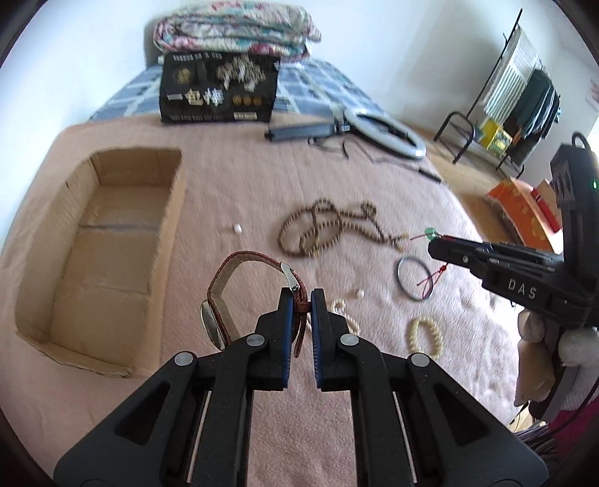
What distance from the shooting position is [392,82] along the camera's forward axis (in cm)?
141.2

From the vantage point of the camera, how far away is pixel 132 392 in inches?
5.30

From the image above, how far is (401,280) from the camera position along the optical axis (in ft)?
0.94

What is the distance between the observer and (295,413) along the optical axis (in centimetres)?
16.9

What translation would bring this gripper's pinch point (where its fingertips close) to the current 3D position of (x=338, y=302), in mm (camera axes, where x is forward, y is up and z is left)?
(118, -39, -42)

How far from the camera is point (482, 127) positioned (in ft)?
4.66

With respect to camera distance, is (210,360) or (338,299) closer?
(210,360)

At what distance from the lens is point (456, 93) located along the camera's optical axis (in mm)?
1457

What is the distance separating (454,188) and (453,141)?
105.6 cm

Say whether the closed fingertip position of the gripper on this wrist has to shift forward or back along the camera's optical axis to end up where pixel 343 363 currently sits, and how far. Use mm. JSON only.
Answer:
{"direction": "back", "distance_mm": 62}

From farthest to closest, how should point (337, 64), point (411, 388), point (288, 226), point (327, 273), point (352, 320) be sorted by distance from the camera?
point (337, 64)
point (288, 226)
point (327, 273)
point (352, 320)
point (411, 388)

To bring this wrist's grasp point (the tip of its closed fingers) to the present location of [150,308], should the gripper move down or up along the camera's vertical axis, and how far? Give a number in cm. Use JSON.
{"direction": "down", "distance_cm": 2.0}

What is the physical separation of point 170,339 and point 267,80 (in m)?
0.46

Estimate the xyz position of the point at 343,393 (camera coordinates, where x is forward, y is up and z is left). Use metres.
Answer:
(0.189, -0.158, -0.043)

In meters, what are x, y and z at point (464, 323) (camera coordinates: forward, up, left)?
(0.269, -0.134, -0.250)

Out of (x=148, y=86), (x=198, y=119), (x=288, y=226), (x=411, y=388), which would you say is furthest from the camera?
(x=148, y=86)

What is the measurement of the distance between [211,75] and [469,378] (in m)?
0.67

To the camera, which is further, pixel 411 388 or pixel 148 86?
pixel 148 86

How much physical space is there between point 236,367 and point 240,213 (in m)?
0.25

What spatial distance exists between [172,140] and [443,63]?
207.9 centimetres

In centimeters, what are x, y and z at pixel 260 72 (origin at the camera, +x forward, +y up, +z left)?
(36.7, 32.1, 7.8)

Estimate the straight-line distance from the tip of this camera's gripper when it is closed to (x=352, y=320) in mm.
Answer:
135

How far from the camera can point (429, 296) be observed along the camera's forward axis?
28.4 centimetres

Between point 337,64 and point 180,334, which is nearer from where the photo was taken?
point 180,334

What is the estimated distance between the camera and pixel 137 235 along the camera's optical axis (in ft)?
0.74

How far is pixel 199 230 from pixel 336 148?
31.8cm

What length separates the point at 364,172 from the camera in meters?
0.42
